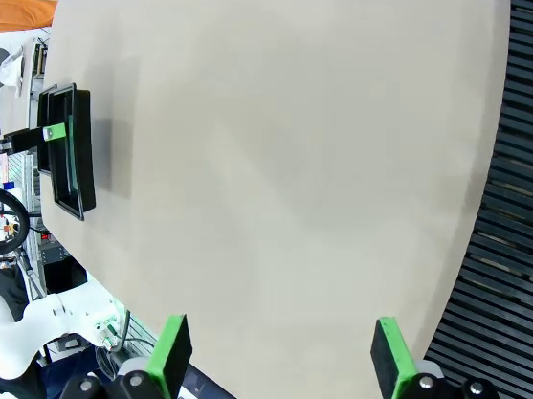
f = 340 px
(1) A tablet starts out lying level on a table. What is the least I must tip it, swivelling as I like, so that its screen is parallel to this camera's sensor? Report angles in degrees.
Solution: 39
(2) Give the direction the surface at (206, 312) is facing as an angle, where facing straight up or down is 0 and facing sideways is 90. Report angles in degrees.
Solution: 0
